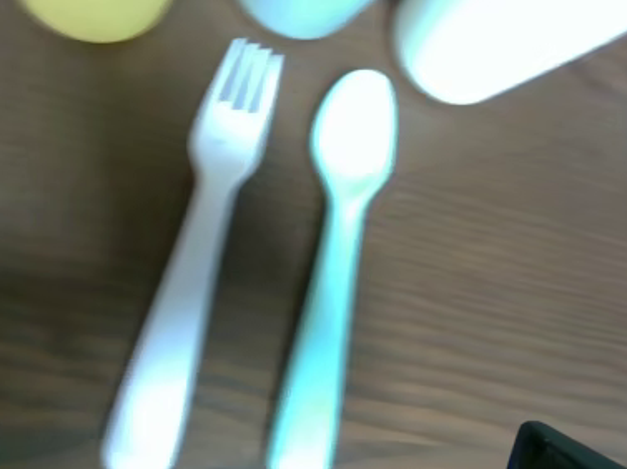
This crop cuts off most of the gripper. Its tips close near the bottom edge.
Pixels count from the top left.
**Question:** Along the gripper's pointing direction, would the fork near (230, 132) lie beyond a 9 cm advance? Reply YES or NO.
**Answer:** YES.

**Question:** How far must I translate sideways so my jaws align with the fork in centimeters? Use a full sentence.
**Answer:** The arm's lateral step to align the jaws with the fork is 0.4 cm to the left.

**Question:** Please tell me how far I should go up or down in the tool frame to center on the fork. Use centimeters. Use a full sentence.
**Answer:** To bring the jaws onto the fork vertically in the wrist view, the gripper should travel 2.6 cm up.

